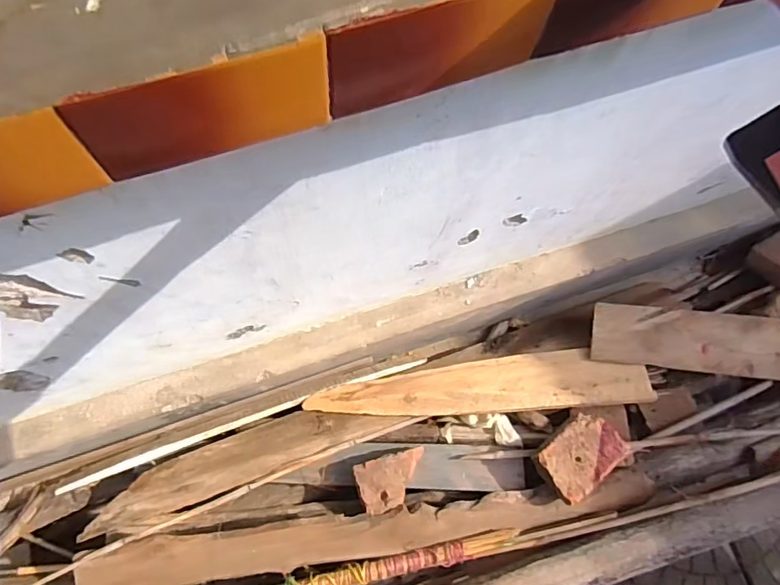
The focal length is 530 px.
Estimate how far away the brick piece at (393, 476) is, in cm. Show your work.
Edges: (353, 474), (424, 451)
Real span ≈ 14.6 cm
Span in pixels = sqrt((424 - 353)^2 + (474 - 451)^2) = 75 px
Distance from the camera = focal length * real span / span in pixels = 530 * 14.6 / 75 = 103.2 cm
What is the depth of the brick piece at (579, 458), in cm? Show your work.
Edges: (549, 482), (614, 426)
Real span ≈ 16.7 cm
Span in pixels = sqrt((614 - 549)^2 + (482 - 426)^2) = 86 px
Distance from the camera = focal length * real span / span in pixels = 530 * 16.7 / 86 = 102.9 cm
